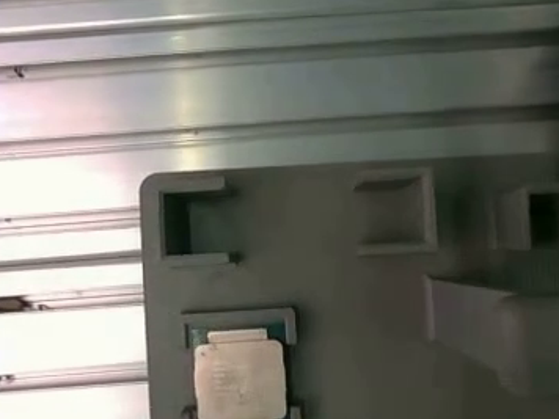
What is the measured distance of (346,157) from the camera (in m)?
0.322

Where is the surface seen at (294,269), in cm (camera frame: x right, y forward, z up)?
(0.8, 31.3, -3.0)

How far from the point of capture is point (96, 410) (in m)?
0.318

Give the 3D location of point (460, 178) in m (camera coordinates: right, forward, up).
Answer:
(0.093, 0.315, 0.016)

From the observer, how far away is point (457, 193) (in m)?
0.315

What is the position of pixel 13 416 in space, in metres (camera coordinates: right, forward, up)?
(-0.136, 0.319, -0.106)

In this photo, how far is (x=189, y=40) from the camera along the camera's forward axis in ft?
1.077

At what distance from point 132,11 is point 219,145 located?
0.276ft

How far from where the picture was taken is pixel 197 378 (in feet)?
0.974

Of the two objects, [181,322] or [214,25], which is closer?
[181,322]

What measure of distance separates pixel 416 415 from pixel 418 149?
135 millimetres

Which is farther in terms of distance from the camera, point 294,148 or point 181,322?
point 294,148

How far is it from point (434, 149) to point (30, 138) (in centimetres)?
21.0

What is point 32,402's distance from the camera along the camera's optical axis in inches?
12.55

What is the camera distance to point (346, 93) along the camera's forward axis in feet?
1.064

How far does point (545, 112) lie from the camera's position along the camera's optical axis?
0.323m

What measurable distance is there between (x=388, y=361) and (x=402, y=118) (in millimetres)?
126

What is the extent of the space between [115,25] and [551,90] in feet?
0.762

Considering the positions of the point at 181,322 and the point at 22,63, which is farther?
the point at 22,63

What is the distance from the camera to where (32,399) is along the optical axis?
0.319 m

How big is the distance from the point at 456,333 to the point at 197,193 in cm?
13.3
